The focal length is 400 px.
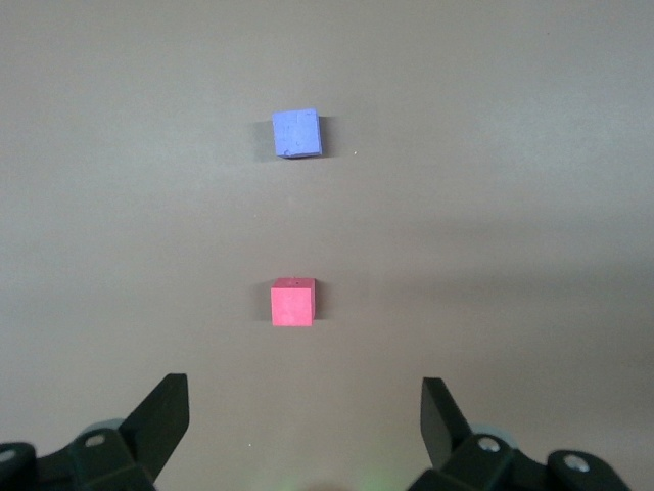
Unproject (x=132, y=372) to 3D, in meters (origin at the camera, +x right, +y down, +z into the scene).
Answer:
(-0.343, 0.213, 0.681)

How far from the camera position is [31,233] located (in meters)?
0.645

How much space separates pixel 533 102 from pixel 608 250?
10.11 inches

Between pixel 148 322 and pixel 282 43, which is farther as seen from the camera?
pixel 148 322

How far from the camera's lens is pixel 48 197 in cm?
63.3

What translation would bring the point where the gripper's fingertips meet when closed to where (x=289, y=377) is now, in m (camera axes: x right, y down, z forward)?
(-0.058, 0.154, 0.506)

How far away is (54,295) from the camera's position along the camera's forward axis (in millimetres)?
662

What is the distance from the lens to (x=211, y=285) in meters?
0.648

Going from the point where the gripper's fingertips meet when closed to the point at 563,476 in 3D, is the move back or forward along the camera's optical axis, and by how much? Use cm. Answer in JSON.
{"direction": "back", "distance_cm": 7.1}

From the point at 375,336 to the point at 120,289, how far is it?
0.431 metres

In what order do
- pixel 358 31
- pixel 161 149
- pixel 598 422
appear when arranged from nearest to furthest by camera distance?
pixel 358 31, pixel 161 149, pixel 598 422

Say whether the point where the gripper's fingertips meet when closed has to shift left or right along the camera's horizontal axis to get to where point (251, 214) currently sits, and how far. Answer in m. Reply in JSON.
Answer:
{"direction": "left", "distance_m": 0.113}

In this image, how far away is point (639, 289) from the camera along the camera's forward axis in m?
0.620

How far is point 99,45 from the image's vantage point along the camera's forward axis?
590 mm

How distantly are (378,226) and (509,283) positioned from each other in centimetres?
22.8

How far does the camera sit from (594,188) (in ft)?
1.958

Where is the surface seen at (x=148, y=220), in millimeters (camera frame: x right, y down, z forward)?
(-291, -47, 633)

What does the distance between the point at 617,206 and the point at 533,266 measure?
15.2 centimetres

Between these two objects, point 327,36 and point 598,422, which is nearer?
point 327,36

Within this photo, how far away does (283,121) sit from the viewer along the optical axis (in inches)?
21.32

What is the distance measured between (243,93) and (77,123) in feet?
0.877

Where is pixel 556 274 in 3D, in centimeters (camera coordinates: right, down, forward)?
(35.7, 3.9, 62.1)

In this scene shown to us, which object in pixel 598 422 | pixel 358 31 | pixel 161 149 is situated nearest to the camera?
pixel 358 31

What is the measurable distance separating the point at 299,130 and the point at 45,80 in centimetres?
41.0

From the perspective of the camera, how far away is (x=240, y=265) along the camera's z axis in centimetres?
64.0

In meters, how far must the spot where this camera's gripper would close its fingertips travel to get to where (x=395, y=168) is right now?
0.490

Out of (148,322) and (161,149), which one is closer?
(161,149)
